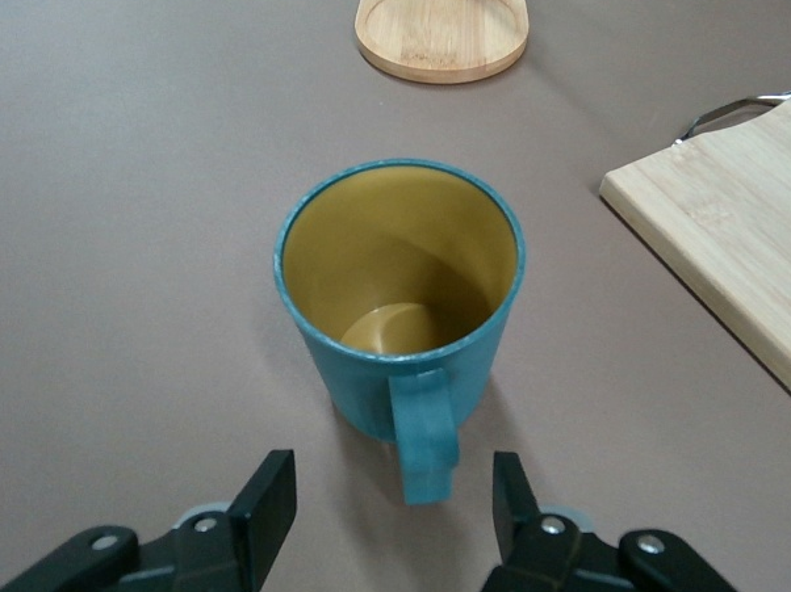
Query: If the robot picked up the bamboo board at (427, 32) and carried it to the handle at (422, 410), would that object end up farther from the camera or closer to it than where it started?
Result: closer
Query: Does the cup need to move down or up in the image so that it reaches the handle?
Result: down
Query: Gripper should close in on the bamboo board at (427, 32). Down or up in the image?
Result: up
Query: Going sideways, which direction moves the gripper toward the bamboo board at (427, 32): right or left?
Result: right
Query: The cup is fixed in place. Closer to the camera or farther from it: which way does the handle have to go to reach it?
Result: farther
